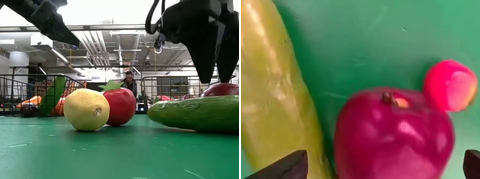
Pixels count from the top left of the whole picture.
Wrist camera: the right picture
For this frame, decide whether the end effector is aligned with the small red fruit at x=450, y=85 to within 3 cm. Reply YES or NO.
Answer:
NO
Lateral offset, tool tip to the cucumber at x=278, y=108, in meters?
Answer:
0.059 m left
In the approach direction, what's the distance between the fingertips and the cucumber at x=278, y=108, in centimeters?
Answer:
about 2.5 cm
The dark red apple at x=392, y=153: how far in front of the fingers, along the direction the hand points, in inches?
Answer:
about 0.3 in
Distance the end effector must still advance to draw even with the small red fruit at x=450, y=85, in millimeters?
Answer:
about 48 mm
